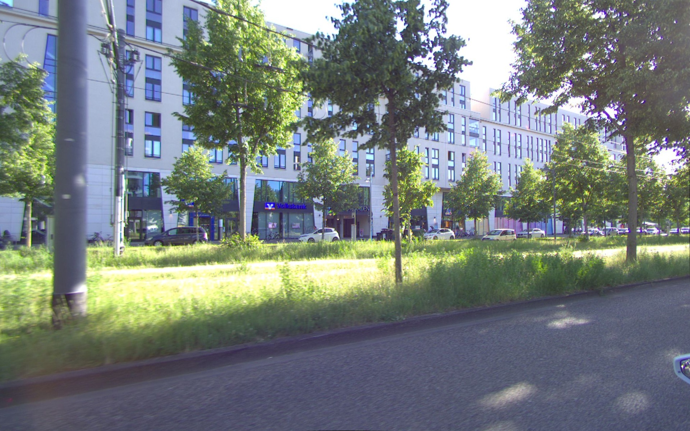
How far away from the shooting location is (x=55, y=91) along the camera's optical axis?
4150 mm

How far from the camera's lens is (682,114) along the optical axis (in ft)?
37.7

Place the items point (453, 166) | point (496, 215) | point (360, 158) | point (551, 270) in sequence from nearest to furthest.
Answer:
point (551, 270)
point (360, 158)
point (453, 166)
point (496, 215)

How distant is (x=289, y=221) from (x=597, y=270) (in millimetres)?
38401

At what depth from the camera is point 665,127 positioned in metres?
12.3

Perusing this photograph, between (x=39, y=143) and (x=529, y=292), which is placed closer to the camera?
(x=529, y=292)

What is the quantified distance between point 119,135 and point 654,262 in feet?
60.8

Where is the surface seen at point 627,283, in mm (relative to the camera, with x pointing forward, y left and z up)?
(8361, -6621, -1477)

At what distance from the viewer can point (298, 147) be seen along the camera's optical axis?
44.6m

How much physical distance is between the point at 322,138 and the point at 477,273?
11.1 ft

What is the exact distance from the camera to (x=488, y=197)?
38925 millimetres

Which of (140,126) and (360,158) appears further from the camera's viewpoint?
(360,158)

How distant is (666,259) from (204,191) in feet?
80.5

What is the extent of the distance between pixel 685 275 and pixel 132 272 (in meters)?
15.3

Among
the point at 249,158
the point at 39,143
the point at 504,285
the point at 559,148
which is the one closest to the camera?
the point at 504,285

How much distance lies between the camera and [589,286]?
754 cm

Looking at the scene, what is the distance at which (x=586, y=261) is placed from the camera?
8160mm

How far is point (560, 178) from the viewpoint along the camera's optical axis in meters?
31.7

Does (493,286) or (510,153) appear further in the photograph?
(510,153)

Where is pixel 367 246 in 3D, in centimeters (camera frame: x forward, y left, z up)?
(1733, -98, -132)

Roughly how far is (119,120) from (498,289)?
14.5m

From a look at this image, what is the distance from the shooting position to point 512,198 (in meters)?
47.2

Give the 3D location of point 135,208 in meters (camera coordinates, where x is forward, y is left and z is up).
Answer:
(37.14, 22.28, 0.98)
